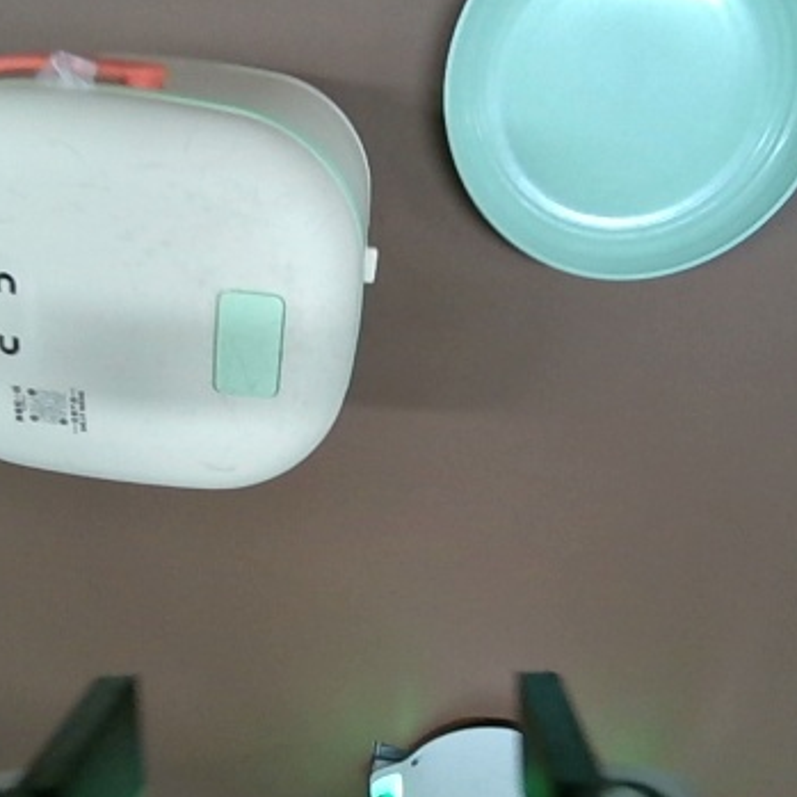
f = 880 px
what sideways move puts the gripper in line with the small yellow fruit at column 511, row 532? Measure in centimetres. small yellow fruit not found
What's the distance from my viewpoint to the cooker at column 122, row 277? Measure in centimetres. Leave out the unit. 33.0
